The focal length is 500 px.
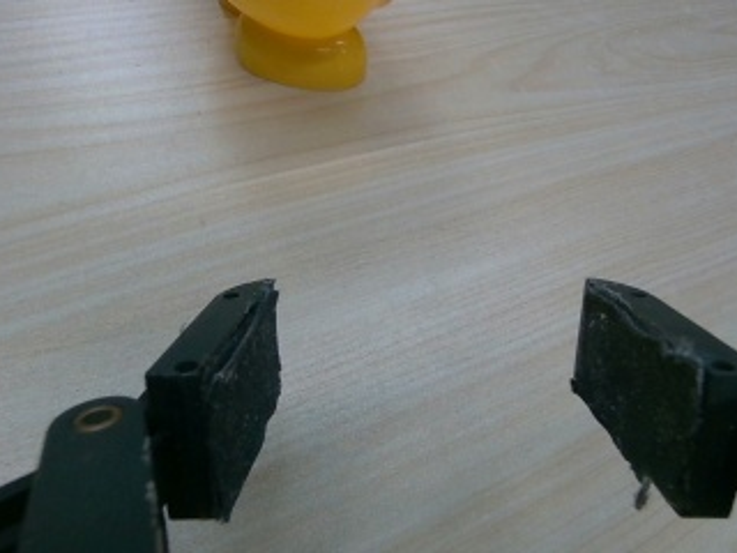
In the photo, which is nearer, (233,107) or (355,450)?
(355,450)

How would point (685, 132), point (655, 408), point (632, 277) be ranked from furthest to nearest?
1. point (685, 132)
2. point (632, 277)
3. point (655, 408)

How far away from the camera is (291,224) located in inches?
6.18

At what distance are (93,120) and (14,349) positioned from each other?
0.263 ft

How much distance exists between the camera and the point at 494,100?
208 millimetres

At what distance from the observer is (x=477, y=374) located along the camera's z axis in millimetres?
141

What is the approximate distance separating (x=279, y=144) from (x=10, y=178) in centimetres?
8.0

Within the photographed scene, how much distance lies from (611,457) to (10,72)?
8.85 inches

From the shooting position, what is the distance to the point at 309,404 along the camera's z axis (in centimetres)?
12.9

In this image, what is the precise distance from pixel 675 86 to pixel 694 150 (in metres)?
0.046

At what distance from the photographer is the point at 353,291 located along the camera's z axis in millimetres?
148

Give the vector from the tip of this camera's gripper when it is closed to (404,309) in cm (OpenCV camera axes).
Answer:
(-0.4, 0.3, 3.6)

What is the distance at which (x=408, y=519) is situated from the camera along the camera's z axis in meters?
0.119

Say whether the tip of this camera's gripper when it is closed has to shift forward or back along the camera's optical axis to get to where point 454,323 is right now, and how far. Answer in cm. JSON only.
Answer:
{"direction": "forward", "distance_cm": 3.7}

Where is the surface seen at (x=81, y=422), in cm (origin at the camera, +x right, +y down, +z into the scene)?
(-3.7, 1.9, 6.6)

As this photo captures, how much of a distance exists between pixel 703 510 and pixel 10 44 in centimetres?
23.5

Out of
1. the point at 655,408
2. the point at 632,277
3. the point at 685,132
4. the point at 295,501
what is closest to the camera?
the point at 655,408

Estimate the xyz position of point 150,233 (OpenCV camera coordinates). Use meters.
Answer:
(-0.063, -0.012, 0.146)

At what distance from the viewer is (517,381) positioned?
142mm

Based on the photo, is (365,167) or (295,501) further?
(365,167)

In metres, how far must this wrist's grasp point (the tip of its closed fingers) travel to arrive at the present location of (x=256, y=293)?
0.041

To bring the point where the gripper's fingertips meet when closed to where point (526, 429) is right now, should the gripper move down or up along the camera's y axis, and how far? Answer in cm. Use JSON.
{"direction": "down", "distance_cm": 3.6}

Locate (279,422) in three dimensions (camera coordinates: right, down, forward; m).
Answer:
(-0.022, 0.037, 0.125)

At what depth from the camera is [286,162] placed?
17.0 cm

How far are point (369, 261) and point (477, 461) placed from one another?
6.5 cm

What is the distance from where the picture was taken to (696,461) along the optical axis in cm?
6.7

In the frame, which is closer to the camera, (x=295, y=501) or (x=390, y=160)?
(x=295, y=501)
